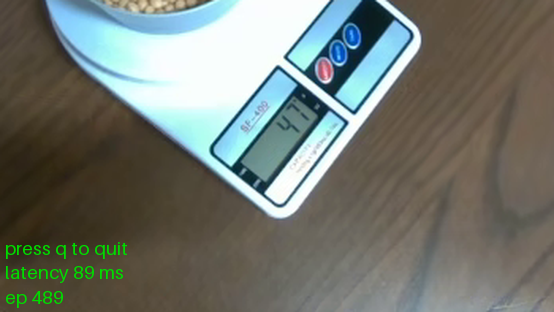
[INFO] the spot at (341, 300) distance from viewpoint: 304 millimetres
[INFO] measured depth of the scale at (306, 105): 312 millimetres
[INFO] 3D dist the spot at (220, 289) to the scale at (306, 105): 121 millimetres
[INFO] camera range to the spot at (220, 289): 302 millimetres
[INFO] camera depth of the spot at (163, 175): 316 millimetres
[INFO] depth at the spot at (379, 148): 327 millimetres
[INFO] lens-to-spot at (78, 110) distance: 322 millimetres
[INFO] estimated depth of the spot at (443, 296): 307 millimetres
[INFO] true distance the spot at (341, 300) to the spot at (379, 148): 97 millimetres
